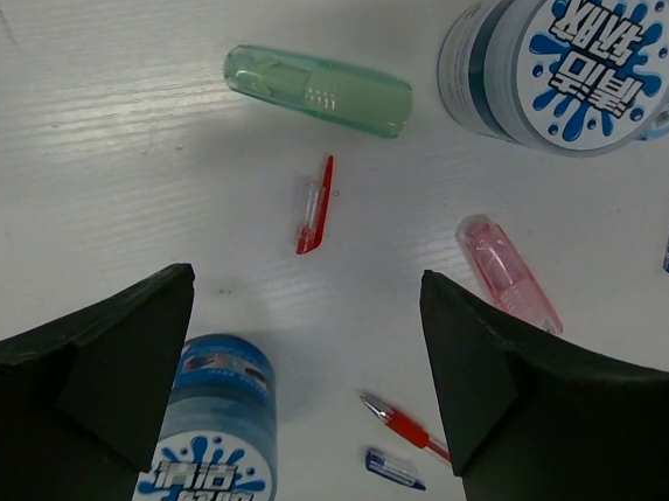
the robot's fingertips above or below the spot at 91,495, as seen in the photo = above
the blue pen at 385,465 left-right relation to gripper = right
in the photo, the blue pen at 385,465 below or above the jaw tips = below
